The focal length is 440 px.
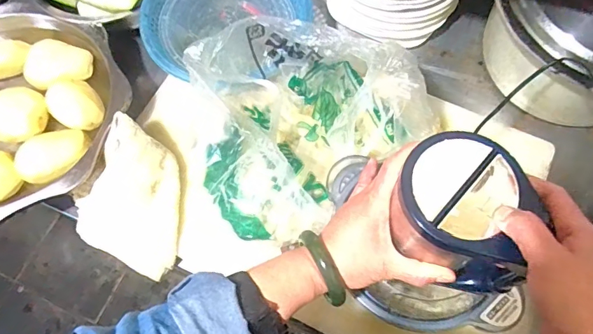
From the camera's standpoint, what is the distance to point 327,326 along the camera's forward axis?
567 millimetres

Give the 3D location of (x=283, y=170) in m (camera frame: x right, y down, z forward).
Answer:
(-0.015, 0.004, 0.509)

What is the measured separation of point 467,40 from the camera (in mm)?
759

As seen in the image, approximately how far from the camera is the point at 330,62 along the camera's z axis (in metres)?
0.566

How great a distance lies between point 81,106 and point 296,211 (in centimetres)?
36.9

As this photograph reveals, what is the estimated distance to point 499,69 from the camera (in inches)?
27.33

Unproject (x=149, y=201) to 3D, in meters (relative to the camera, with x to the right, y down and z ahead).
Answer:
(-0.203, 0.047, 0.606)

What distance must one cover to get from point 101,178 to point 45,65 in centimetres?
23.5

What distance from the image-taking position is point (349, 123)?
551 mm

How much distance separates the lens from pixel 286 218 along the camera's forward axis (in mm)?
543

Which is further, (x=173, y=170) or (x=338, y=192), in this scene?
(x=173, y=170)

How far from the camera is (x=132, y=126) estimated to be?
0.598 metres

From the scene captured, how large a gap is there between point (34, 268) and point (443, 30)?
1.385 metres

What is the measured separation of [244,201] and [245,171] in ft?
0.120

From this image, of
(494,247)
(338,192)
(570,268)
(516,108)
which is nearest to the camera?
(570,268)

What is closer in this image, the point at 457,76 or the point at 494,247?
the point at 494,247

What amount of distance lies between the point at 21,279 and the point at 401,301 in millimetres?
1347

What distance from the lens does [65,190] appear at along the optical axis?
0.587 metres

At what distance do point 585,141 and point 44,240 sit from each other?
1.488m

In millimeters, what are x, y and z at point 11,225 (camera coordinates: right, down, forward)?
(-932, 193, 1436)

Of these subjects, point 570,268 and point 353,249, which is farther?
point 353,249

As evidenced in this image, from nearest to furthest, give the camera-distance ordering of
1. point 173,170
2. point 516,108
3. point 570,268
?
point 570,268, point 173,170, point 516,108

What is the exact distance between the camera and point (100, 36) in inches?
26.46
